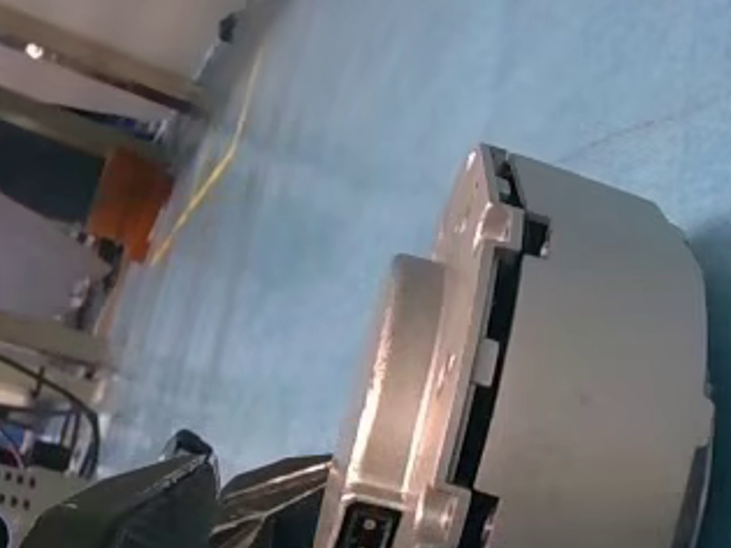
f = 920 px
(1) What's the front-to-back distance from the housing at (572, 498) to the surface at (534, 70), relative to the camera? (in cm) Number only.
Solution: 15.9
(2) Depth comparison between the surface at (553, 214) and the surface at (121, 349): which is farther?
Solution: surface at (121, 349)
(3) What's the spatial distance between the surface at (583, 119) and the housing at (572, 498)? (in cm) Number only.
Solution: 14.0
